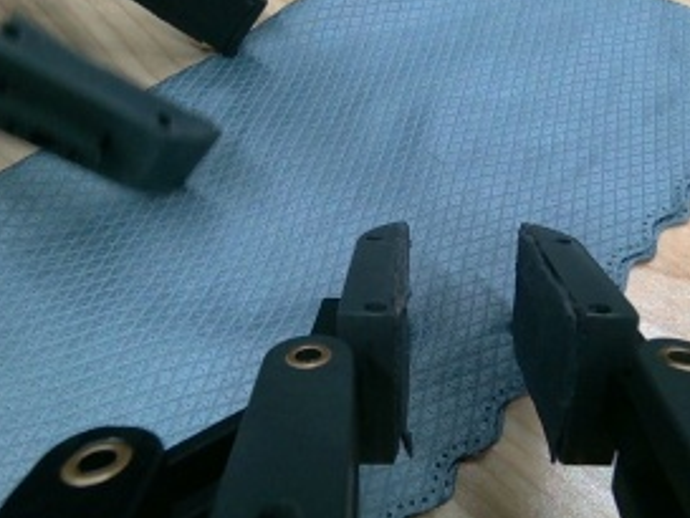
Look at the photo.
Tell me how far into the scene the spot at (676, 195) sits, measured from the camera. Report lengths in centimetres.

About 11.9 centimetres from the camera.

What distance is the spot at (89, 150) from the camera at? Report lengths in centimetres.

10.9 centimetres, roughly.

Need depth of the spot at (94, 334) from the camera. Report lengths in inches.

Depth: 4.7 inches.

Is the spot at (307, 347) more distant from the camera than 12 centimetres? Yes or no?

no

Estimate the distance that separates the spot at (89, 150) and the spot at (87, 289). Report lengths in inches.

Best guess: 1.3 inches.

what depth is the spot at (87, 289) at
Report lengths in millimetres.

It's about 126 millimetres away.

